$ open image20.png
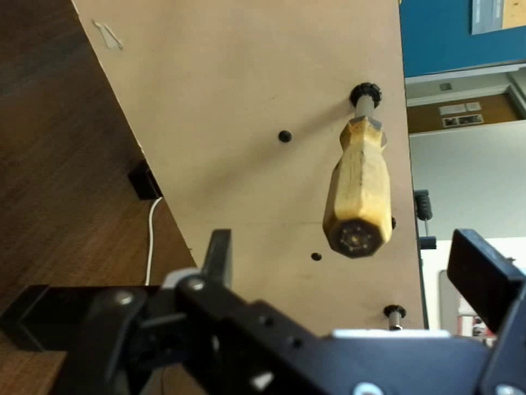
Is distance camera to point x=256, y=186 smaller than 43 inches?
Yes
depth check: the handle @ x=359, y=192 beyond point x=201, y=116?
No
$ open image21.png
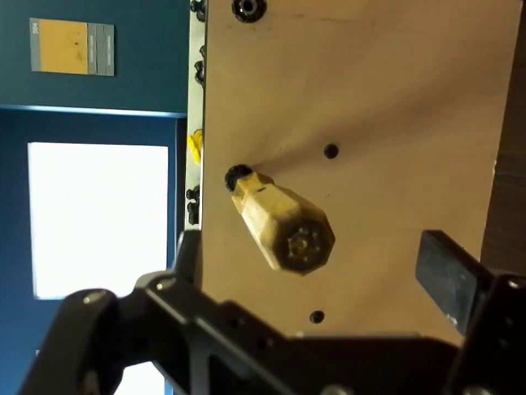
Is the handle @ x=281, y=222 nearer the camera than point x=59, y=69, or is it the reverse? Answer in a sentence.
In the depth comparison of the handle @ x=281, y=222 and point x=59, y=69, the closer one is the handle @ x=281, y=222.
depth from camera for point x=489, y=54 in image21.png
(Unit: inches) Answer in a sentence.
The range from the camera to point x=489, y=54 in image21.png is 15.2 inches.
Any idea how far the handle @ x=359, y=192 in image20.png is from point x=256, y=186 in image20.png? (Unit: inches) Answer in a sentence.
The Euclidean distance from the handle @ x=359, y=192 in image20.png to point x=256, y=186 in image20.png measures 9.0 inches.
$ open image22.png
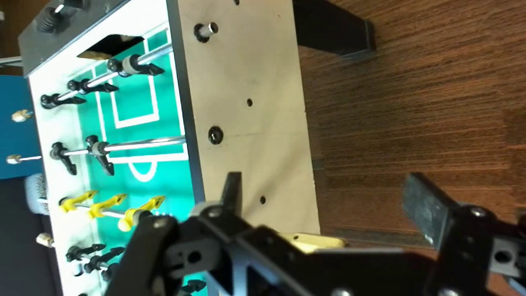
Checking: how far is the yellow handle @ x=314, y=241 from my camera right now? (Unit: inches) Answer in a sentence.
The yellow handle @ x=314, y=241 sits 13.7 inches from the camera.
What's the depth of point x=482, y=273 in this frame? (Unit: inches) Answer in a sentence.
The distance from the camera to point x=482, y=273 comes out to 3.1 inches.
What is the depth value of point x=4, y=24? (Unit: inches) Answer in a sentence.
Along the camera's viewing axis, point x=4, y=24 is 132.7 inches out.
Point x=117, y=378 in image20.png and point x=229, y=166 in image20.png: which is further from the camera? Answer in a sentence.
Of the two, point x=117, y=378 in image20.png and point x=229, y=166 in image20.png, the farther is point x=229, y=166 in image20.png.
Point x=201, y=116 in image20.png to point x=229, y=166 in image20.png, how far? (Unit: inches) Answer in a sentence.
The actual distance between point x=201, y=116 in image20.png and point x=229, y=166 in image20.png is close to 2.5 inches.
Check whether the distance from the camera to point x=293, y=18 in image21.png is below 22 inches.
Yes
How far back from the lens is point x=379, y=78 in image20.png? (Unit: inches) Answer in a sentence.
Point x=379, y=78 in image20.png lies at roughly 13.8 inches from the camera.
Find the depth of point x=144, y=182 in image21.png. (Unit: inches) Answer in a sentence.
The image puts point x=144, y=182 in image21.png at a depth of 111.5 inches.
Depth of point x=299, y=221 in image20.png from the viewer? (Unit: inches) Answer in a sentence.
Looking through the camera, point x=299, y=221 in image20.png is about 18.1 inches away.
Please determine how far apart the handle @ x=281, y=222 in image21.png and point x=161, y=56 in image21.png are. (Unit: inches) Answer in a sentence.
The real-world distance between the handle @ x=281, y=222 in image21.png and point x=161, y=56 in image21.png is approximately 75.9 inches.
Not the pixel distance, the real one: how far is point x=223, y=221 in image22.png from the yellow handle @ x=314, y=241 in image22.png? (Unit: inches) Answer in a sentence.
The Euclidean distance from point x=223, y=221 in image22.png to the yellow handle @ x=314, y=241 in image22.png measures 10.3 inches.
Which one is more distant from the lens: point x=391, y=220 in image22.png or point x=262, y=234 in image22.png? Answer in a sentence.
Comparing how far point x=391, y=220 in image22.png and point x=262, y=234 in image22.png are from the camera, the farther is point x=391, y=220 in image22.png.
